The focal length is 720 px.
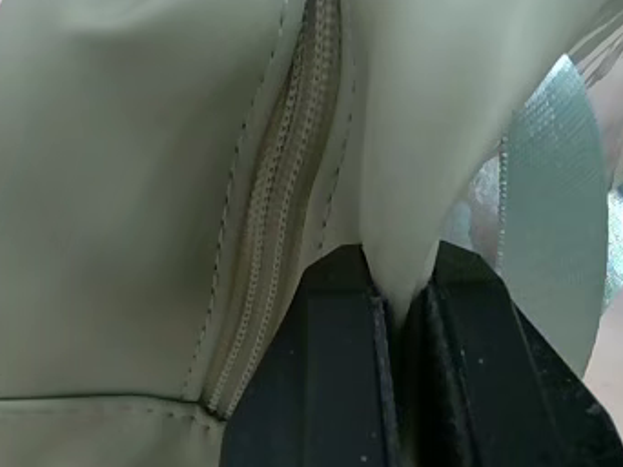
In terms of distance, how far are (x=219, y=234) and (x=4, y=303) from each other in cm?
3.7

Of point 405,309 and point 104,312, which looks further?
point 104,312

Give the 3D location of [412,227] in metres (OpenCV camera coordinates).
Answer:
(0.012, -0.001, 0.084)

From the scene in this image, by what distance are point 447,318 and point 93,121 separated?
0.198 ft

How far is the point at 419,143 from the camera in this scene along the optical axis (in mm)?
85

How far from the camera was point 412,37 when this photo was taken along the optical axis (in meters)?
0.089

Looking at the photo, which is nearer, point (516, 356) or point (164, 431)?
point (516, 356)

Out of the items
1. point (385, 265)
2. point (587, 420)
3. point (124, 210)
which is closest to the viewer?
point (587, 420)

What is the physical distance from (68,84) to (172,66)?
0.60 inches

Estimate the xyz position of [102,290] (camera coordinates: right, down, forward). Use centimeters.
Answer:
(-3.3, 0.9, 11.5)

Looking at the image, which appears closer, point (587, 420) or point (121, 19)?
point (587, 420)

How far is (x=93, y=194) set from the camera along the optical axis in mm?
109

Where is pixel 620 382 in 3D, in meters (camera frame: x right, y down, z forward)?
(0.111, 0.053, 0.255)

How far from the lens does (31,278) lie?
0.375 ft

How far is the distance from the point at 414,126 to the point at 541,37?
2.2 centimetres

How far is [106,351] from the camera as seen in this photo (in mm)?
121

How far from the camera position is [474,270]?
0.264 feet

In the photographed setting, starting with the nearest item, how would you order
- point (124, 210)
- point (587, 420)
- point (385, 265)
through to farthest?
point (587, 420), point (385, 265), point (124, 210)

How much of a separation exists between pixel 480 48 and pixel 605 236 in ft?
0.167

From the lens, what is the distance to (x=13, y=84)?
0.104m

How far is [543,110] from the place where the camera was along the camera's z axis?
0.343 feet

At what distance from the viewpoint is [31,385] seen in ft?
0.409
